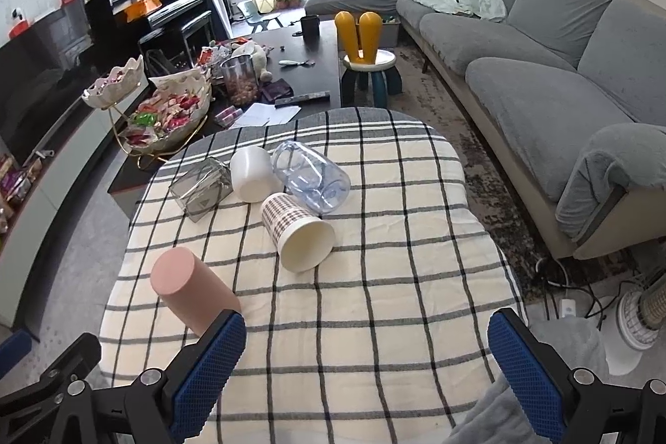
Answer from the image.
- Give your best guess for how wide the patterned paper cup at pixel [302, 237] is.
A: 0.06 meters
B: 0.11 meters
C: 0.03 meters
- A
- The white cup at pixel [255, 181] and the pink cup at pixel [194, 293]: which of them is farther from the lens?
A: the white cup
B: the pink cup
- A
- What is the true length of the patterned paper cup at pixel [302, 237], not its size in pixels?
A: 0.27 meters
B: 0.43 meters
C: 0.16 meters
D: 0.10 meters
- D
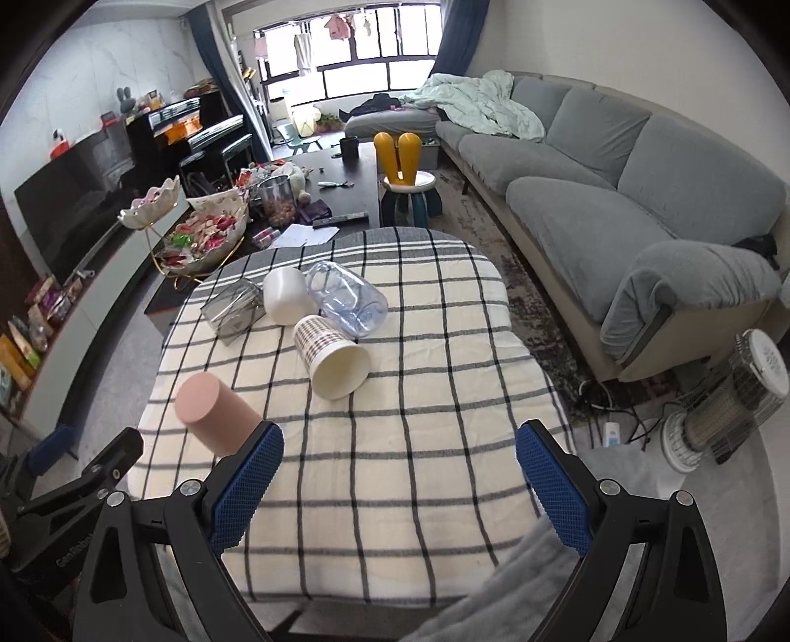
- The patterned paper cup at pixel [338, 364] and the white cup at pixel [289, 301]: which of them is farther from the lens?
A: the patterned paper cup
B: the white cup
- B
